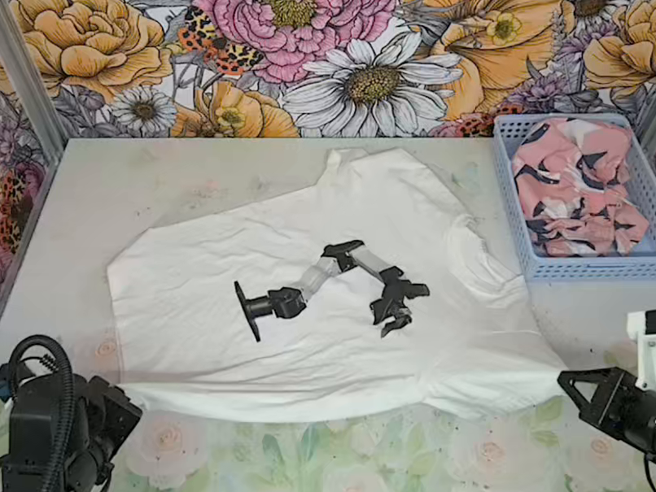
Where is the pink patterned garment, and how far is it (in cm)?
(571, 174), 111.2 cm
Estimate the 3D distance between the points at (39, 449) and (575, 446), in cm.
69.4
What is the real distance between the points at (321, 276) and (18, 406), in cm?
57.8
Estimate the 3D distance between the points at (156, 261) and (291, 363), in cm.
29.9
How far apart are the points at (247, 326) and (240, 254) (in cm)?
14.4
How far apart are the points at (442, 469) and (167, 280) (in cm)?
51.7
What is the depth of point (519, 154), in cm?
110.9
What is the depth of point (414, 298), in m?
0.986
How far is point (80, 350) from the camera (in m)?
0.952
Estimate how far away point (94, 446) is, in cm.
59.9
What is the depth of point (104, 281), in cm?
102.7
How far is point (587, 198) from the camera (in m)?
1.095
